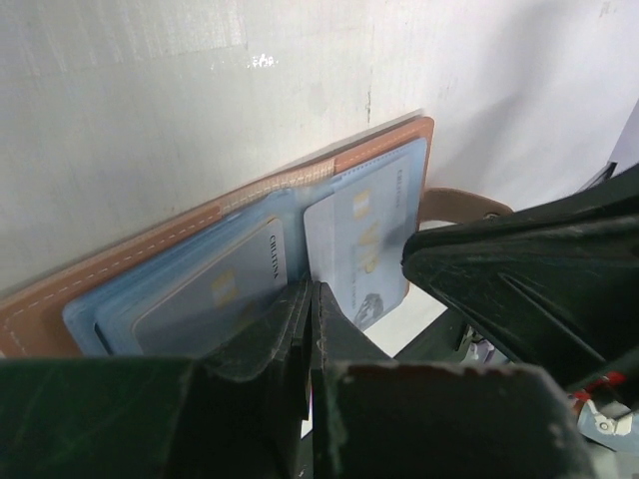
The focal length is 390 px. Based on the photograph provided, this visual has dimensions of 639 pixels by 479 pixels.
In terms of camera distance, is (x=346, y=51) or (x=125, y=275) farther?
(x=346, y=51)

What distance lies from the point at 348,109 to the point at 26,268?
101 millimetres

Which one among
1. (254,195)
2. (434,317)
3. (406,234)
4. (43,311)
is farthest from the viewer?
(434,317)

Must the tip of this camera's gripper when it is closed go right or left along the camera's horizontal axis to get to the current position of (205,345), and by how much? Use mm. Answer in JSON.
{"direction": "left", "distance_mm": 31}

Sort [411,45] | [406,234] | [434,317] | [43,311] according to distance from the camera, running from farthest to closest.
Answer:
1. [434,317]
2. [406,234]
3. [411,45]
4. [43,311]

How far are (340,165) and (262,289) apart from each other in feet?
0.17

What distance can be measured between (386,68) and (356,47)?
1.8 cm

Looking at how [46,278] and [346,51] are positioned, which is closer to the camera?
[46,278]

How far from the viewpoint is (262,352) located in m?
0.08

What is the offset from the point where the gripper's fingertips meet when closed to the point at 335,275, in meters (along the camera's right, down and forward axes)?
(0.009, -0.003, 0.009)

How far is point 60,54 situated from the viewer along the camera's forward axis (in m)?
0.07

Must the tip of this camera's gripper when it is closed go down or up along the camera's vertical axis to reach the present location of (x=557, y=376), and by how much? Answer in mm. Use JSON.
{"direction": "down", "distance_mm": 38}

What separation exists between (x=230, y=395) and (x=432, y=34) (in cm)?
14.8

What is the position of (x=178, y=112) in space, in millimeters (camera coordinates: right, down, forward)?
(-35, -31, 92)

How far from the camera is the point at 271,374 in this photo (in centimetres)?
6.1

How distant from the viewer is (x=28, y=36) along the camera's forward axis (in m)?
0.07

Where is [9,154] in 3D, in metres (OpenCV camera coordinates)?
(-0.060, -0.017, 0.074)

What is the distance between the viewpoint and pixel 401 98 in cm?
14.9

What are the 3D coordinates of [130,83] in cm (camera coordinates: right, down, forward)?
(-4.1, -3.4, 8.2)

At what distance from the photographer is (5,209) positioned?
0.08 meters

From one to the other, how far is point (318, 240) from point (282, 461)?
0.08 meters

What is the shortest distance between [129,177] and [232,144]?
0.03 metres

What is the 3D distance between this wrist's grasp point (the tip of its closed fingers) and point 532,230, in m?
0.09

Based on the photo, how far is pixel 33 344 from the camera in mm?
87

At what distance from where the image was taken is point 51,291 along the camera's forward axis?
86 millimetres

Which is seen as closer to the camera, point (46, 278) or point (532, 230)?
point (46, 278)

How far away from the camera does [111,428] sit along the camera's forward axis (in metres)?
0.03
